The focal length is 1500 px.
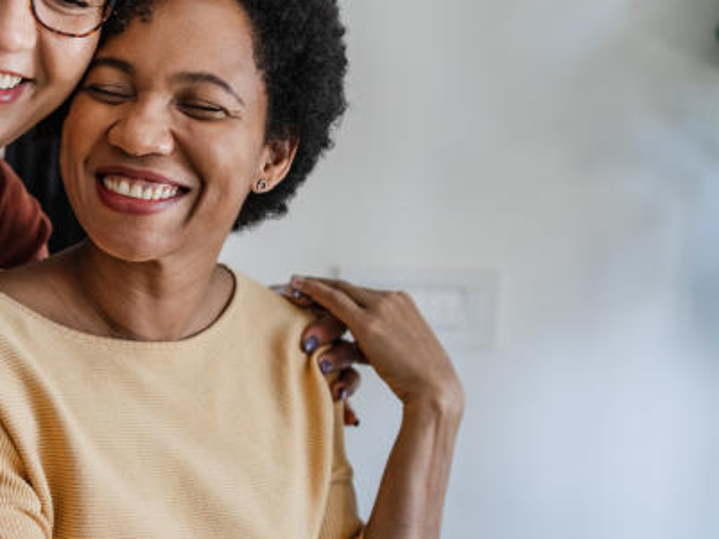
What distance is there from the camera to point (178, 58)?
140cm

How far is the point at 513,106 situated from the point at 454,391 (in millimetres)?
944

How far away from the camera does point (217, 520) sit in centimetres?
142

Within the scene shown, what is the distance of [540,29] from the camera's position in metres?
2.43

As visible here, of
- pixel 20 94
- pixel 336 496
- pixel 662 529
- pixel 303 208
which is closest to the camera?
pixel 20 94

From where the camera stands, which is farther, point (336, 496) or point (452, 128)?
point (452, 128)

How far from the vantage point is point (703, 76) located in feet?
8.57

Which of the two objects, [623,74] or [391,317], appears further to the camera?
[623,74]

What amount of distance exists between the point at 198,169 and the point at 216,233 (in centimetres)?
8

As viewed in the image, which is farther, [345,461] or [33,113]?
[345,461]

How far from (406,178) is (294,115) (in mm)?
793

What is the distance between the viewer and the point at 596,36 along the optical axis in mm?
2480

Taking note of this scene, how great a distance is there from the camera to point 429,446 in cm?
154

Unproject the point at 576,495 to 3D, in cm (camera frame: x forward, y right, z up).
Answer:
(256, 36, -38)

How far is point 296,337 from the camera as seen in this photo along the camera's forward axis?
158 centimetres

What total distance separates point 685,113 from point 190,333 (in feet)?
4.40

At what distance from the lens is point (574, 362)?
2534 mm

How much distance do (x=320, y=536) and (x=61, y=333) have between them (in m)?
0.37

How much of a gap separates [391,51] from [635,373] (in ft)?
2.38

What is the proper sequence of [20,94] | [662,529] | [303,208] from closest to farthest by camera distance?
[20,94], [303,208], [662,529]

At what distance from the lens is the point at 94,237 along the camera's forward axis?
55.9 inches

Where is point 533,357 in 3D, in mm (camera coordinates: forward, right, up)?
(2490, 282, -145)

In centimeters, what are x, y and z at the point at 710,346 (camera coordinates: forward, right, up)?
(270, 61, -14)
